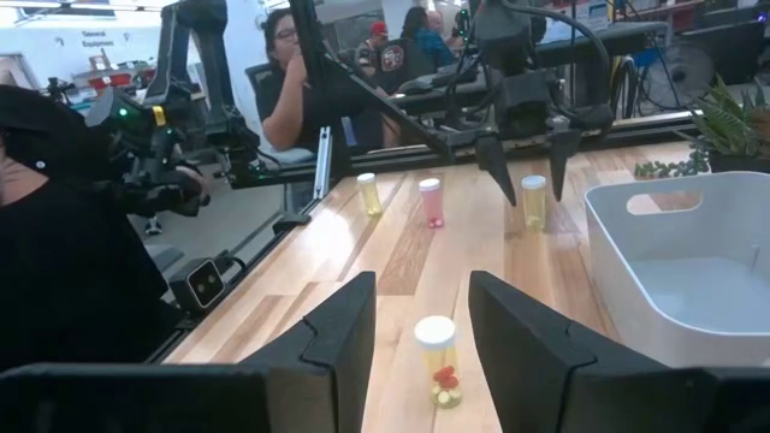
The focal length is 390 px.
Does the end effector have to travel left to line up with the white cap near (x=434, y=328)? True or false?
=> False
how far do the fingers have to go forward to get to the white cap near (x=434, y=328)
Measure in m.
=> 0.119
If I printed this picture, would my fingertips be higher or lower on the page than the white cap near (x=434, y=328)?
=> Higher
